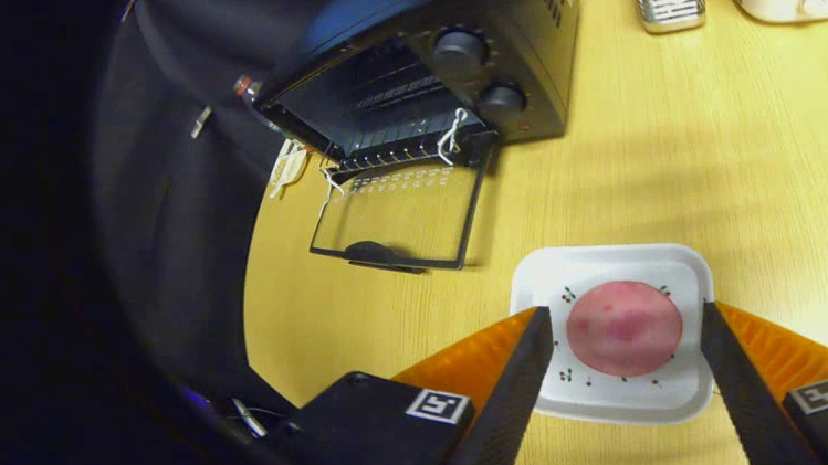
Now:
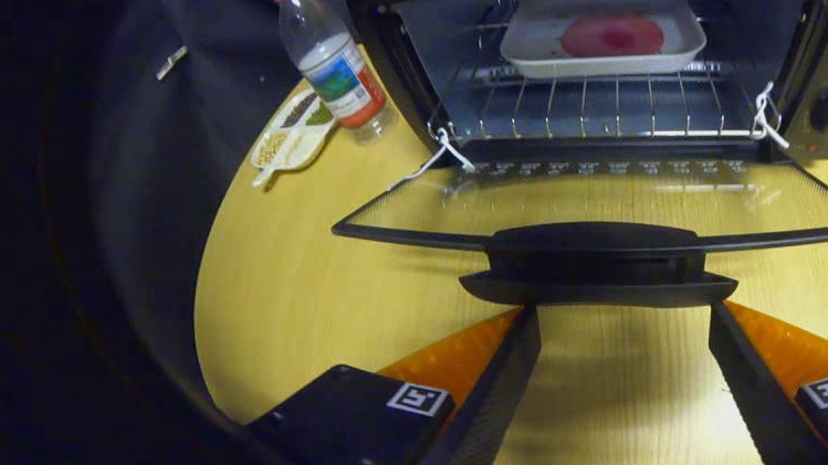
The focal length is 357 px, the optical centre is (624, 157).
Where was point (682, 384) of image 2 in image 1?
[428, 312]
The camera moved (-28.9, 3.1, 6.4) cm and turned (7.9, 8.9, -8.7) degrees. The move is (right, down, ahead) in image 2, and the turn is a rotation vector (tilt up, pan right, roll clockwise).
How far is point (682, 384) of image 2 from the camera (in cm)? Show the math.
Match in image 1: (428, 312)
Lens distortion: too large to triangulate
Depth ≈ 15.4 cm
